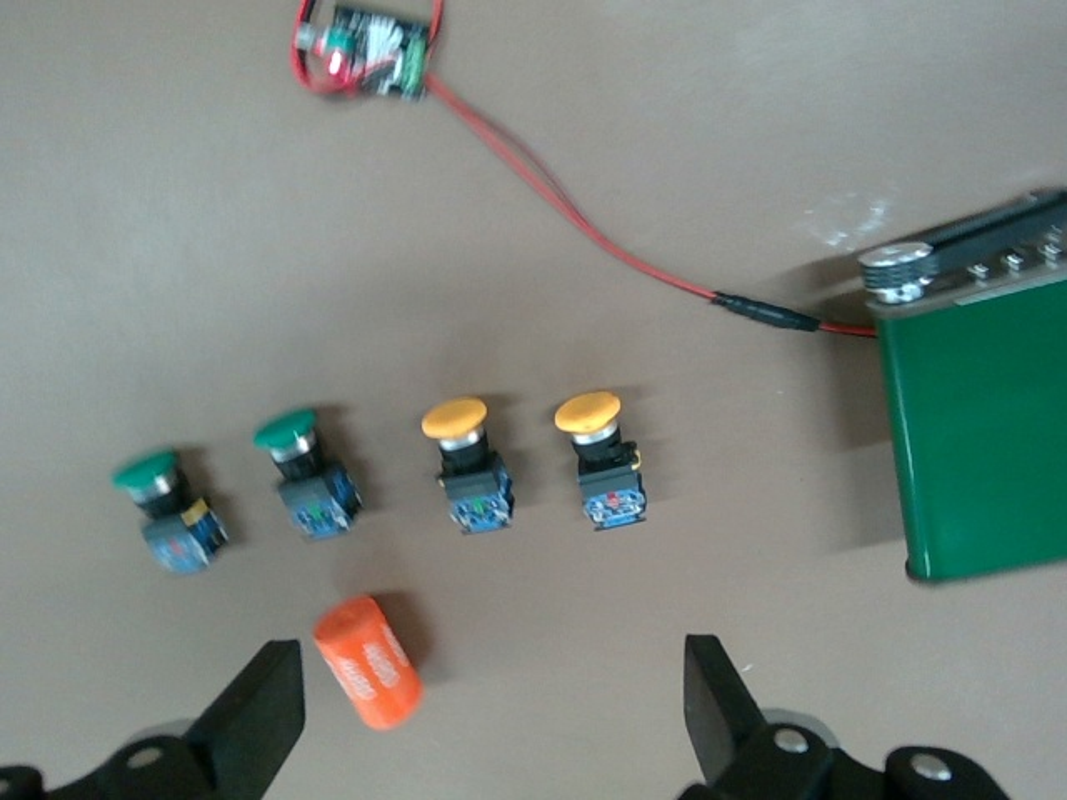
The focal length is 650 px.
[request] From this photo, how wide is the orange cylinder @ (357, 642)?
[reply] 4 centimeters.
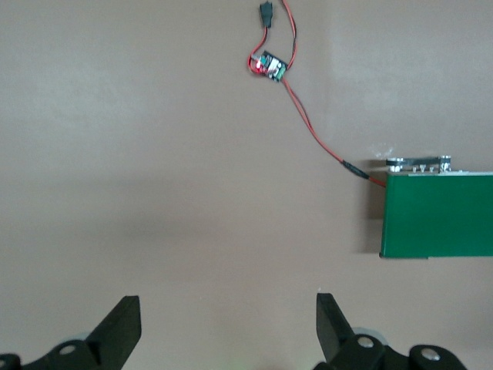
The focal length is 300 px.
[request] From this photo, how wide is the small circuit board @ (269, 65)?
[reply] 3 centimeters.
